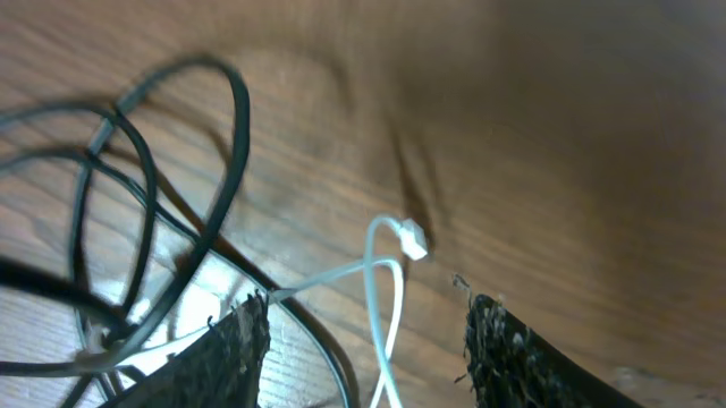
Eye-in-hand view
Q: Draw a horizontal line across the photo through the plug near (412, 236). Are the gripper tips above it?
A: No.
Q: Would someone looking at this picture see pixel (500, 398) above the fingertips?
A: No.
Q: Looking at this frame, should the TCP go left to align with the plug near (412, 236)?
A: no
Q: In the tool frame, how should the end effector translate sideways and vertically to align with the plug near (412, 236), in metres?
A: Move 0.026 metres right and 0.023 metres down.
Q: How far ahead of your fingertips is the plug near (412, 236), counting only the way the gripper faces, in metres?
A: Around 0.092 metres forward.
